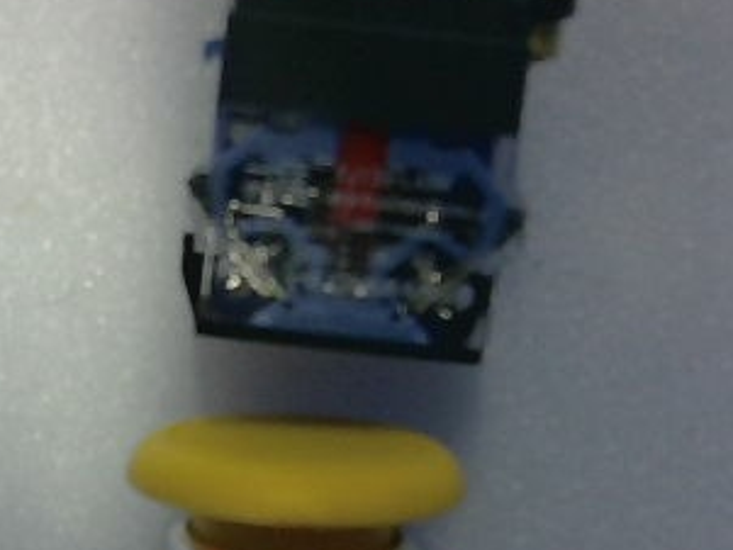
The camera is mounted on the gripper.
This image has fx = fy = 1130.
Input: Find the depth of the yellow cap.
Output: 13.6 cm
